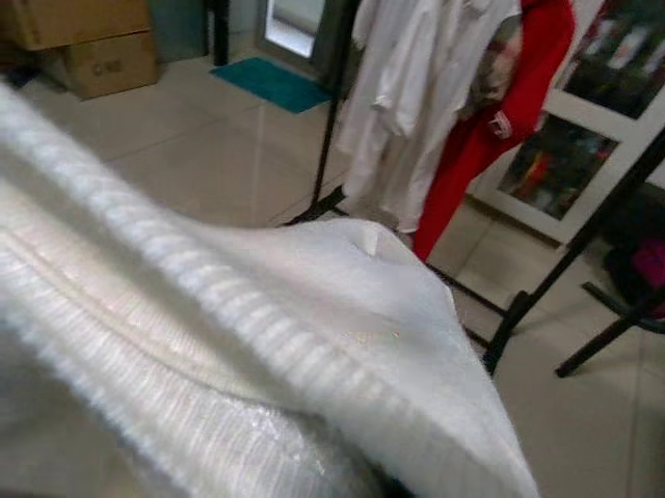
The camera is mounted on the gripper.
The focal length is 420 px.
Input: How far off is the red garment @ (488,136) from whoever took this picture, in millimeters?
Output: 764
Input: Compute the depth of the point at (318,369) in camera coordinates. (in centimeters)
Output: 7.9
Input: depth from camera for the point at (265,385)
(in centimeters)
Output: 8.4
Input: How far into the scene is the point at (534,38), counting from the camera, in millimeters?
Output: 645
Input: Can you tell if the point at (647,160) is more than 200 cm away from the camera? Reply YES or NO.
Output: NO
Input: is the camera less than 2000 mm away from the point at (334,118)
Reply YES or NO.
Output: YES
